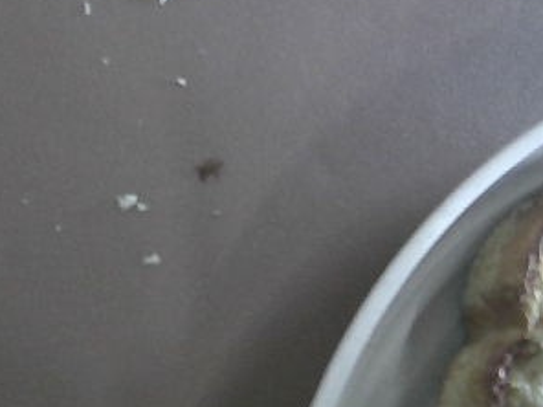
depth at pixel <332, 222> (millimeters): 167
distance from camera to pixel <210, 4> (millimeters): 162
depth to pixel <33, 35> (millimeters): 151
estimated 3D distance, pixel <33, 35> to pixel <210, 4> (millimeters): 33
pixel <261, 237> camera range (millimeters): 162
